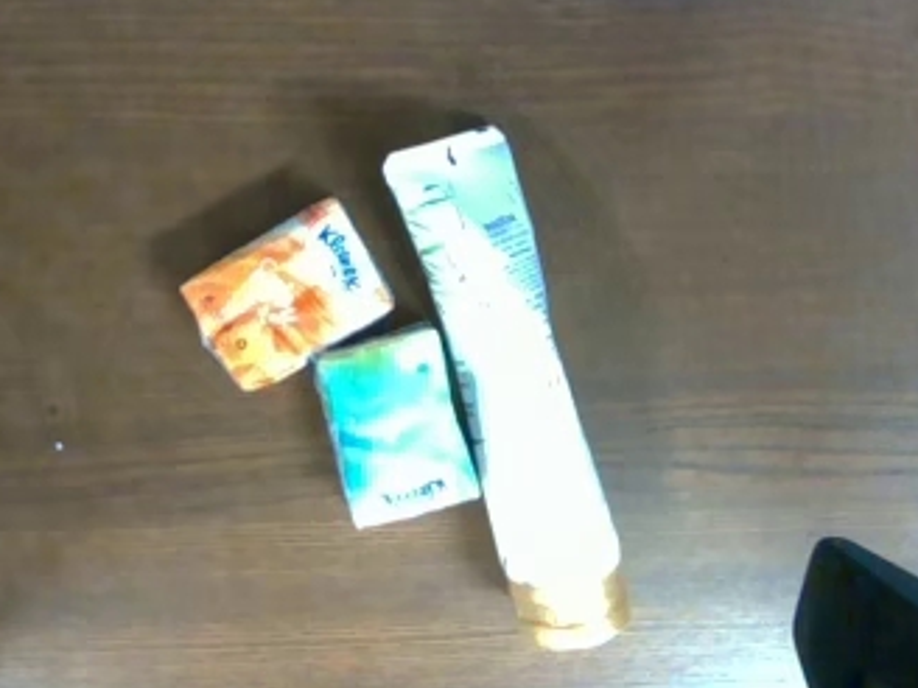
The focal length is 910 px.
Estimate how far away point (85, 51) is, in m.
0.392
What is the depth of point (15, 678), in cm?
39.7
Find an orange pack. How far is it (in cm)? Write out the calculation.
Pixel: (289, 292)
Edge pixels: (209, 345), (365, 252)
Size in pixels = sqrt((365 - 209)^2 + (345 - 252)^2) = 182 px
True size: about 7.4 cm
Depth = focal length * true size / size in pixels = 910 * 7.4 / 182 = 37.0 cm
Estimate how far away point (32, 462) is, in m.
0.395
